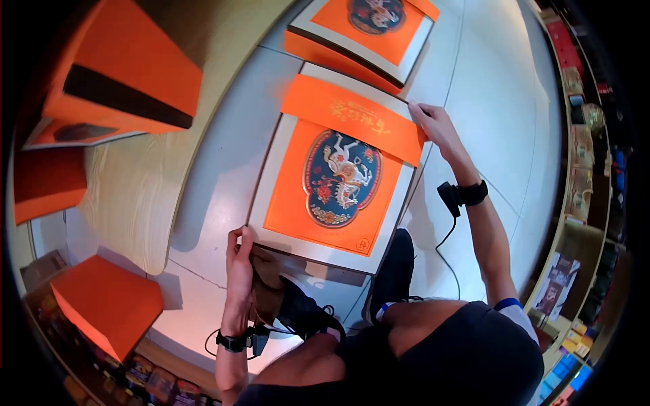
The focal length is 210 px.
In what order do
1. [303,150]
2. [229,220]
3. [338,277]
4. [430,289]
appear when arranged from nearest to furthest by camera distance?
1. [303,150]
2. [229,220]
3. [338,277]
4. [430,289]

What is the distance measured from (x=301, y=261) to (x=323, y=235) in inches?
5.89

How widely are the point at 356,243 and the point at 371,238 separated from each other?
3.1 centimetres

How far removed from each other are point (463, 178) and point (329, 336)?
1.355 feet

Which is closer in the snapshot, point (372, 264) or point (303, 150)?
point (303, 150)

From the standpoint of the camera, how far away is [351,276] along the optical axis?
19.74 inches

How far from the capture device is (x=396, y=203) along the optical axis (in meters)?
0.38

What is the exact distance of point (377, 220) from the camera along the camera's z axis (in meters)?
0.38

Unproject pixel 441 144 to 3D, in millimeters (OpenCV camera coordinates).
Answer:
(214, -108, 318)

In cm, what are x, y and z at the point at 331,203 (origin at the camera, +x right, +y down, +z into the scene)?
(1.5, -0.2, 36.1)

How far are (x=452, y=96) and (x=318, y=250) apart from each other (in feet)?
1.85

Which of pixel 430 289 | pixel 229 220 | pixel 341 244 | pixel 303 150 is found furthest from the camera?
pixel 430 289

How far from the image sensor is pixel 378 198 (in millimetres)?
372

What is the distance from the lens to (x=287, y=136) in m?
0.33

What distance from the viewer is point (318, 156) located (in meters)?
0.34

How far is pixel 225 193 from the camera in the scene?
1.413 ft

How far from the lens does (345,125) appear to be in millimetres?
335

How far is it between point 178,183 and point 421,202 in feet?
1.82

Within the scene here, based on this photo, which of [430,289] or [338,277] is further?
[430,289]

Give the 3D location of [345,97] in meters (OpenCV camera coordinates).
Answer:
(0.039, -0.188, 0.327)

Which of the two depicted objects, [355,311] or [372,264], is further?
[355,311]

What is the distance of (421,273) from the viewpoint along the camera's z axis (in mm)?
547

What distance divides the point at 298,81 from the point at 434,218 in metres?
0.47
